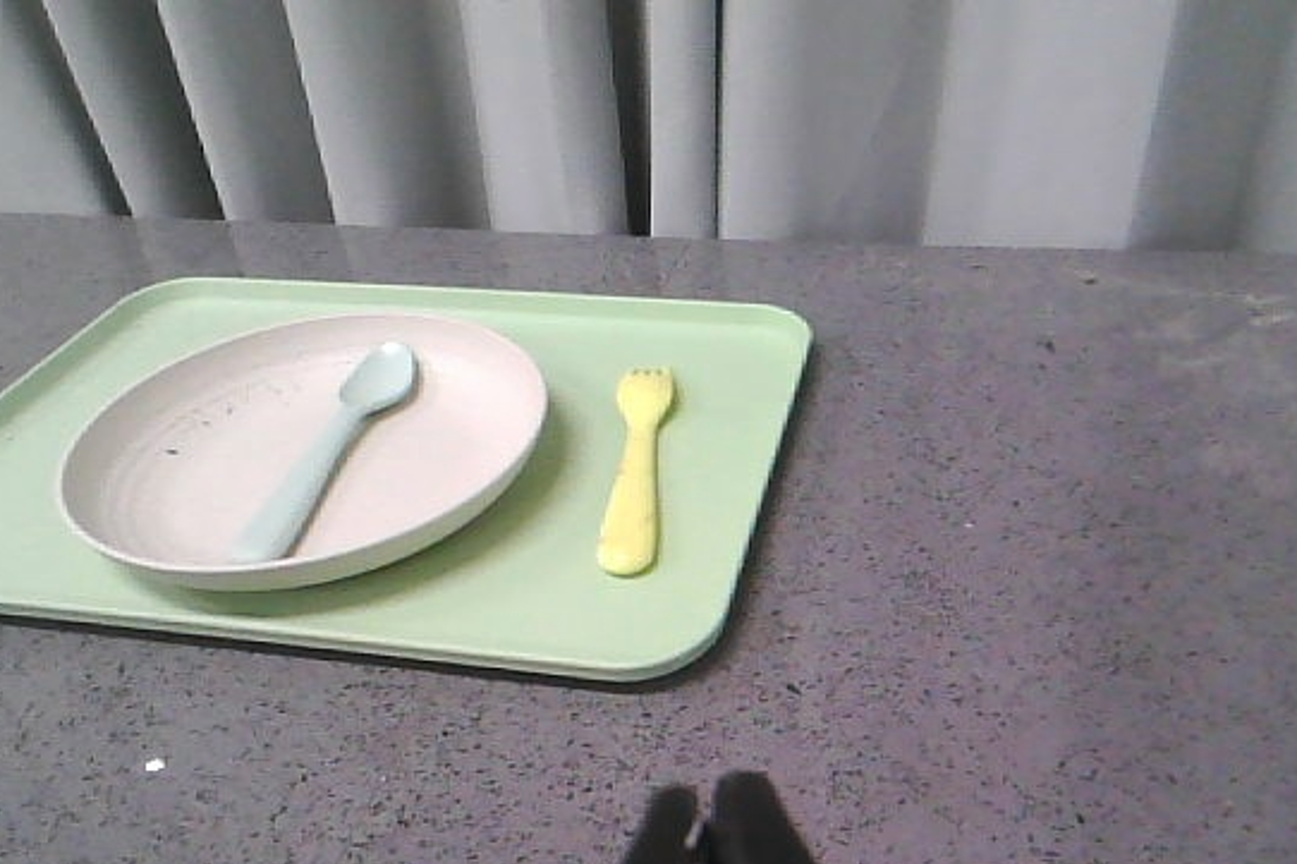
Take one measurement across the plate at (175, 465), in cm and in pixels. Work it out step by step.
Actual size ≈ 19.3 cm
Edges: (60, 502), (545, 405)
Apparent size = √((545 − 60)² + (502 − 405)²) = 495 px
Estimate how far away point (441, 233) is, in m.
0.723
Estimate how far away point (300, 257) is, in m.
0.704
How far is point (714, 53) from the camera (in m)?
0.641
